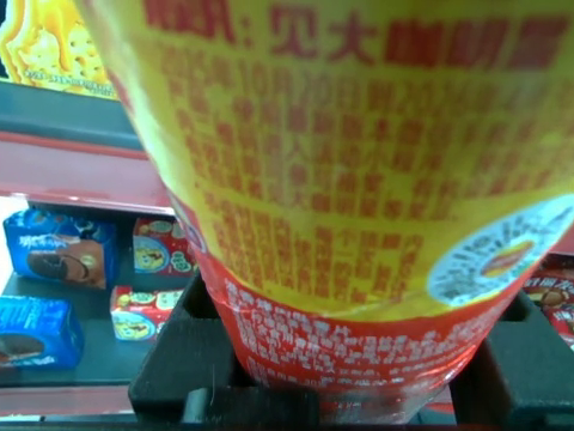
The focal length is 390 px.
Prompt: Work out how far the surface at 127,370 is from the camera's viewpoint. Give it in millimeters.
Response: Approx. 531 mm

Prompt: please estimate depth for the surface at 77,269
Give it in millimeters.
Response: Approx. 574 mm

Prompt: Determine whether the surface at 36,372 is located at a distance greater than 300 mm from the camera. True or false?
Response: True

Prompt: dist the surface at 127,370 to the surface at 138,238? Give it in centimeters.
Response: Approx. 18.5 cm

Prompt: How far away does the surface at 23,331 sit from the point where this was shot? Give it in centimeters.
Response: Approx. 46.1 cm

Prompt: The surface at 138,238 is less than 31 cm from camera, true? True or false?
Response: False

